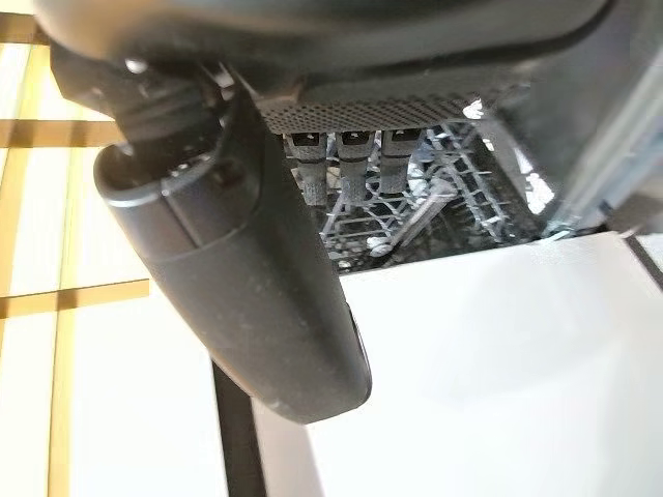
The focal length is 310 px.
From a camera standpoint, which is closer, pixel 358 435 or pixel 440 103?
pixel 440 103

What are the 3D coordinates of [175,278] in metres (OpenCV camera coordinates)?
(-0.029, 0.004, 0.059)

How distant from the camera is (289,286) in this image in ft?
0.215

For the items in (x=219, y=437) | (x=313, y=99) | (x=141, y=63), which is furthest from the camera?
(x=219, y=437)

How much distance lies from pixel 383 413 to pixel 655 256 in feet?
2.329

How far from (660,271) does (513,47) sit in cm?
85.3

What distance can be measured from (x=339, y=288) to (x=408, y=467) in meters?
0.293

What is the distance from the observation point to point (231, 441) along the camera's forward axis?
0.821 ft

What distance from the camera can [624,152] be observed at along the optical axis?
1.194 feet

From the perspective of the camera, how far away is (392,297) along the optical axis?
403mm

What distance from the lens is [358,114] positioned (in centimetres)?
7.8

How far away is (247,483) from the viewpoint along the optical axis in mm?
238

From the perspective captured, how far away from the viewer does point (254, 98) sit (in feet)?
0.208

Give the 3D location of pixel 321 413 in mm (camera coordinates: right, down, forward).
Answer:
(-2, 45, 91)

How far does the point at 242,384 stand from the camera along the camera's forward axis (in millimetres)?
82

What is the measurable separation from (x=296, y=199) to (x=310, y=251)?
0.012 metres

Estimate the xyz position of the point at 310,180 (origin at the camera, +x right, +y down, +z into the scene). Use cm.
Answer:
(-1.0, -4.0, 16.0)

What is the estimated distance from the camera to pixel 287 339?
0.071m

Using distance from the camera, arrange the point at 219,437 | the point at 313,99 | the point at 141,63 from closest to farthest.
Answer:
1. the point at 141,63
2. the point at 313,99
3. the point at 219,437

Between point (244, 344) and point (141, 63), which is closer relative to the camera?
point (141, 63)

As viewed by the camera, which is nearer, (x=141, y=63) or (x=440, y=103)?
(x=141, y=63)
